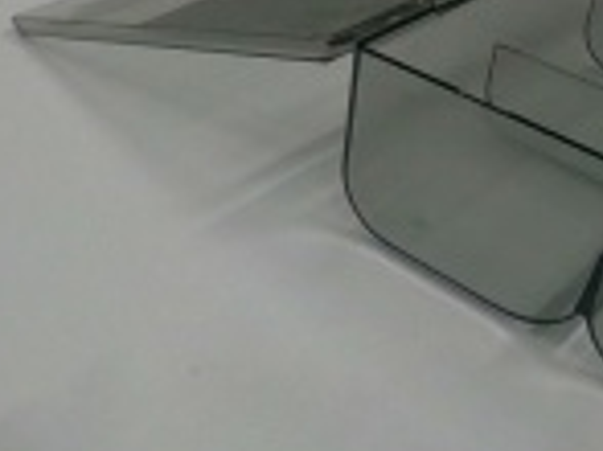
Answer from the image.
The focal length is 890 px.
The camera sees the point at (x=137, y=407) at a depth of 6.4 in.
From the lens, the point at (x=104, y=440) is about 6.1 in away.
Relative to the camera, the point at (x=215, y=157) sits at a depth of 8.9 in.
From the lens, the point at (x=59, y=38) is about 10.5 in away.
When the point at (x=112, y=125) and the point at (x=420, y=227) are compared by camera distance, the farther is the point at (x=112, y=125).
